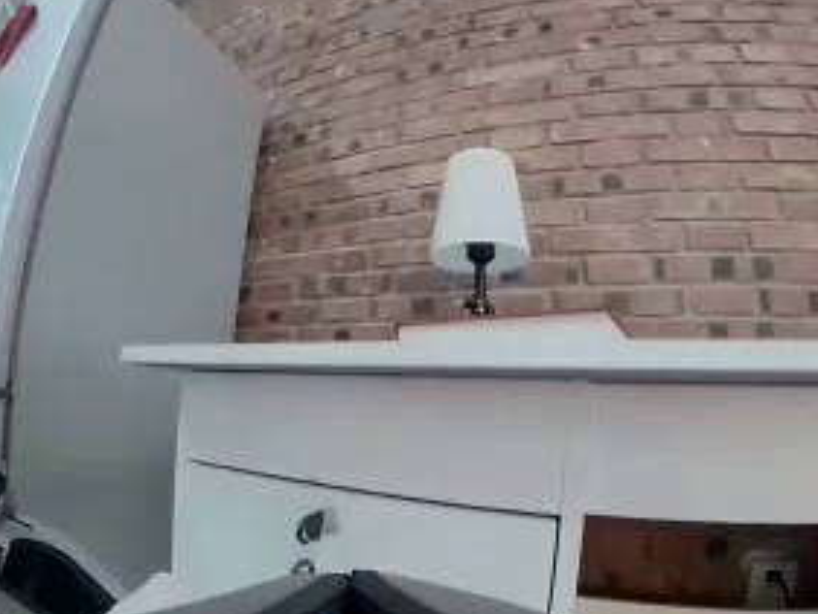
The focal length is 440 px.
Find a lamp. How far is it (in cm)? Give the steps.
Location: (478, 234)
Endpoints: (432, 232), (528, 232)
Apparent size = 528 - 432 = 96 px
True size ≈ 14.6 cm
Distance = focal length · true size / apparent size = 440 · 14.6 / 96 = 66.9 cm
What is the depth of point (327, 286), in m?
0.971
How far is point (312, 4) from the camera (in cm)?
111.6
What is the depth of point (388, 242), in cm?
91.4
